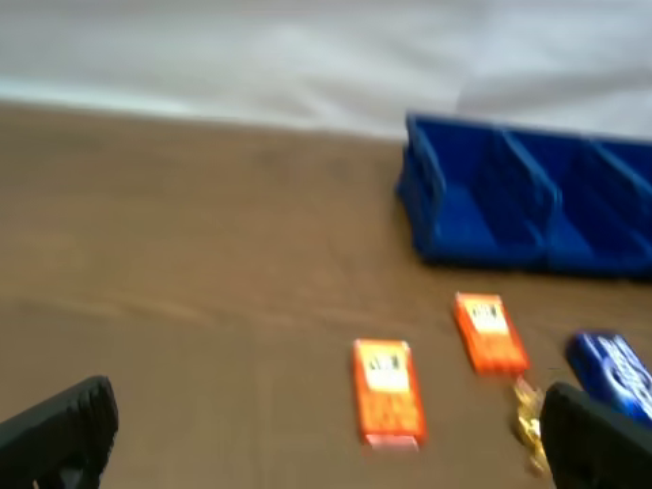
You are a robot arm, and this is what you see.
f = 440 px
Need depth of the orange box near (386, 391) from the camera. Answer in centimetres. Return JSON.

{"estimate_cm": 27.2}

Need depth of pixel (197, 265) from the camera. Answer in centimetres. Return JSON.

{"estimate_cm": 36.0}

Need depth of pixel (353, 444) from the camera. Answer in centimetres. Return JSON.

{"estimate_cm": 25.4}

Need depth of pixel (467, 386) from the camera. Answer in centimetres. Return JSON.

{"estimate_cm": 29.8}

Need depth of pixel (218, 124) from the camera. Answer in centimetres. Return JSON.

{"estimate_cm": 58.3}

